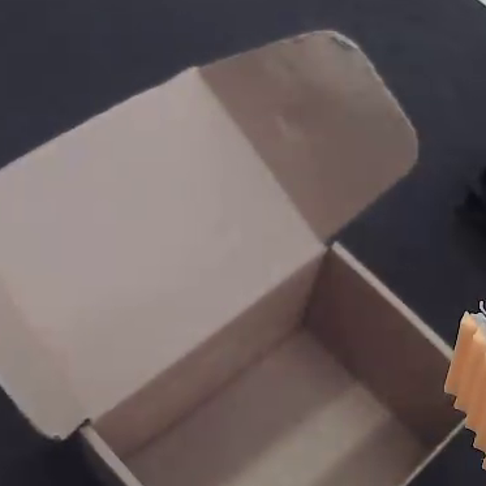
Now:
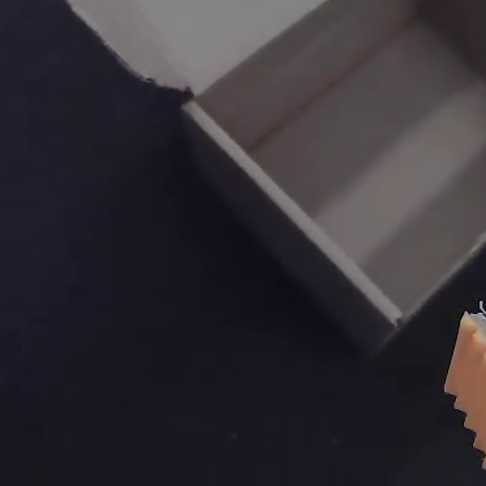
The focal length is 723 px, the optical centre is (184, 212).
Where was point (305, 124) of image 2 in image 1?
[190, 428]
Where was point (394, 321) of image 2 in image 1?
out of view
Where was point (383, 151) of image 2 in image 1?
[261, 453]
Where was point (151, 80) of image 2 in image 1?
[56, 436]
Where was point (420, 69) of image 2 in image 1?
[301, 375]
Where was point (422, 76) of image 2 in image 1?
[303, 381]
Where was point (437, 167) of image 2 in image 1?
[310, 466]
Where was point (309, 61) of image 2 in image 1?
[196, 381]
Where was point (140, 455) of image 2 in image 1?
out of view
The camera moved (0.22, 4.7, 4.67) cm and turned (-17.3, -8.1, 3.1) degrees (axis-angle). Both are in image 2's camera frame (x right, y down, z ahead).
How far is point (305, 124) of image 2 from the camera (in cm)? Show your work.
In image 1: (190, 428)
Lens distortion: too large to triangulate
Depth by eye ≈ 38.8 cm
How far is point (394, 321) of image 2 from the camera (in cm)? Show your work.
In image 1: out of view, so can't triangulate
Depth by eye ≈ 25.2 cm
